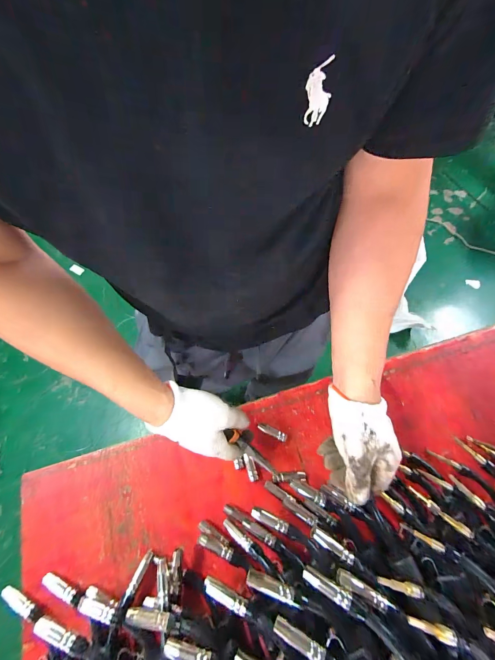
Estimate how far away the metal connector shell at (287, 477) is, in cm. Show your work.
Opposite edges: (271, 478), (306, 475)
True size ≈ 5.8 cm
Size in the image = sqrt((306 - 271)^2 + (478 - 475)^2) = 35 px
Focal length ≈ 290 px
Distance from the camera = focal length * true size / size in the image = 290 * 5.8 / 35 = 48.1 cm
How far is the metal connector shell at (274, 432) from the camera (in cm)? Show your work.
Opposite edges: (257, 424), (287, 439)
True size ≈ 5.8 cm
Size in the image = sqrt((287 - 257)^2 + (439 - 424)^2) = 34 px
Distance from the camera = focal length * true size / size in the image = 290 * 5.8 / 34 = 49.5 cm
